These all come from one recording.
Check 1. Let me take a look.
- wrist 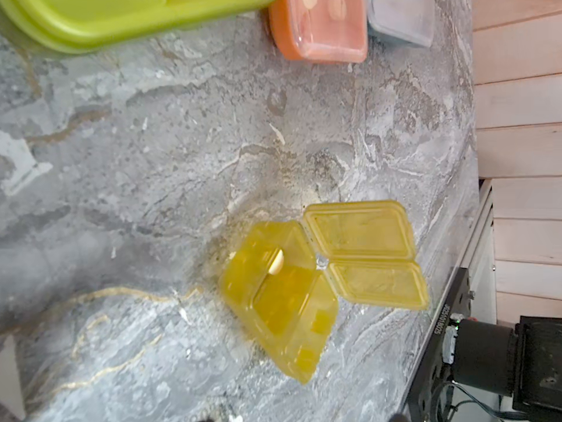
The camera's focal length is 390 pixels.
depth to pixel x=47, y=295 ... 10.4 cm
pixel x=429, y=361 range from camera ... 36.0 cm
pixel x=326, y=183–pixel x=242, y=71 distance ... 7.9 cm
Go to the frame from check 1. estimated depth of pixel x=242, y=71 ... 15.6 cm
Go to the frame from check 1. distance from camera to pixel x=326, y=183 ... 21.2 cm
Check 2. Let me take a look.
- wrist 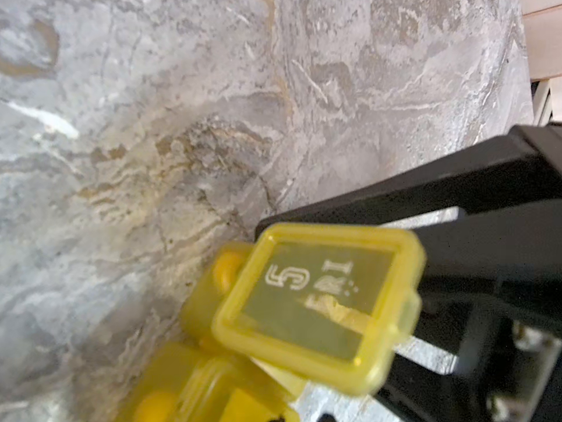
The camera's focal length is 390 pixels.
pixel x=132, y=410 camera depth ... 9.3 cm
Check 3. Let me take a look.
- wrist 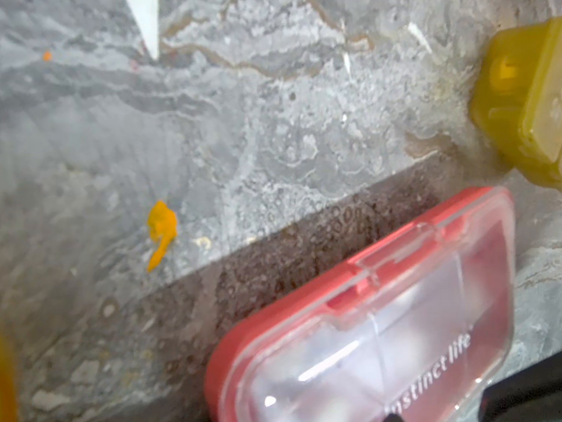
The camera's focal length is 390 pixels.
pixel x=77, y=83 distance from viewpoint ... 6.9 cm
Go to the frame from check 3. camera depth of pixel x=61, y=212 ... 7.1 cm
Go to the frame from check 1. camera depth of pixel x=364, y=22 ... 19.4 cm
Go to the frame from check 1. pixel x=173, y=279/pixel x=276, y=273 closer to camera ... pixel x=173, y=279
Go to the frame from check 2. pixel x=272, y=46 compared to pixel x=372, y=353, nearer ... pixel x=372, y=353
